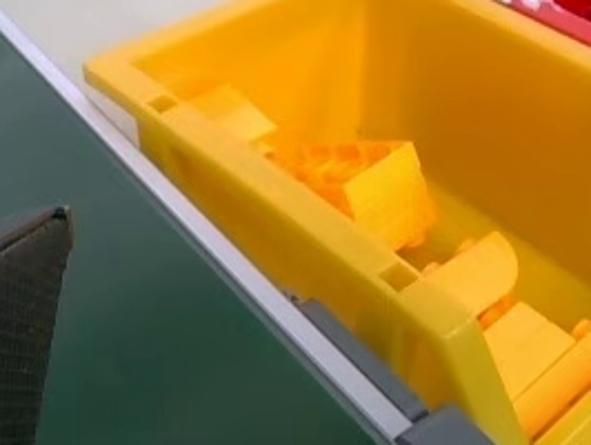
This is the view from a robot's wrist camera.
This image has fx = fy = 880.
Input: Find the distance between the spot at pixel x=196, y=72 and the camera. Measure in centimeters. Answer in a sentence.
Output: The spot at pixel x=196, y=72 has a depth from the camera of 26.8 centimeters.
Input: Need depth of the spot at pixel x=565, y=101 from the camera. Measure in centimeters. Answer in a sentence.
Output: From where the picture was taken, the spot at pixel x=565, y=101 is about 26.4 centimeters away.
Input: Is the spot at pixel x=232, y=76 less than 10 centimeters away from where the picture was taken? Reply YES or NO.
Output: NO
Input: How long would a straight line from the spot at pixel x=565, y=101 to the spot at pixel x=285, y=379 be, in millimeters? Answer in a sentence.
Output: As the crow flies, the spot at pixel x=565, y=101 to the spot at pixel x=285, y=379 is 139 millimeters.
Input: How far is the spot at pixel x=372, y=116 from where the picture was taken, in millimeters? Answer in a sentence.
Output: In camera coordinates, the spot at pixel x=372, y=116 has a depth of 329 millimeters.
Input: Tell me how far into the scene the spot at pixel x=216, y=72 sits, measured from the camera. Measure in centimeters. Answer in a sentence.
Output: From the lens, the spot at pixel x=216, y=72 is about 27.4 centimeters away.
